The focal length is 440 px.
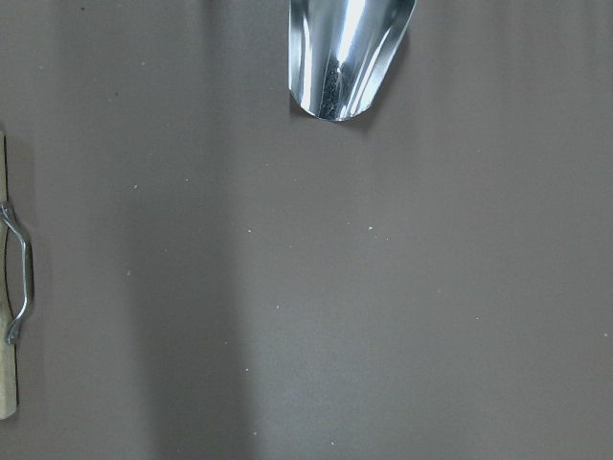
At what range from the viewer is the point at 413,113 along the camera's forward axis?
376mm

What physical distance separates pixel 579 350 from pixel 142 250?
1.275ft

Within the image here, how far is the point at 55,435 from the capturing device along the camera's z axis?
381 mm

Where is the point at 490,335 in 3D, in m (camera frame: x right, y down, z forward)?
(0.159, 0.093, 0.384)

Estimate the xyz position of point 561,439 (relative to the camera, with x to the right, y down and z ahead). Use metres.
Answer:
(0.224, 0.186, 0.389)

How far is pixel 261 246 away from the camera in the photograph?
37.8cm

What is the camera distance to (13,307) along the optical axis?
0.374 meters

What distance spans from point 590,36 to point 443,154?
161mm

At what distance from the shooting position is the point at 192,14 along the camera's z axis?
0.370m

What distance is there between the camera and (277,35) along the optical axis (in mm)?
372

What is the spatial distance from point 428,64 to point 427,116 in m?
0.043

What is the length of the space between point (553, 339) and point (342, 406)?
193 millimetres

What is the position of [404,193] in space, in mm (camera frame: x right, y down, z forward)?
(83, -30, 378)

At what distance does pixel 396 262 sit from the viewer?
0.380 meters

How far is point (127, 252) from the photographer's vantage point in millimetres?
376

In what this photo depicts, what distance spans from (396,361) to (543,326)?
0.132 m

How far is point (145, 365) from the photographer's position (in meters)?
0.380

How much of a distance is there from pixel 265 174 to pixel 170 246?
0.101m
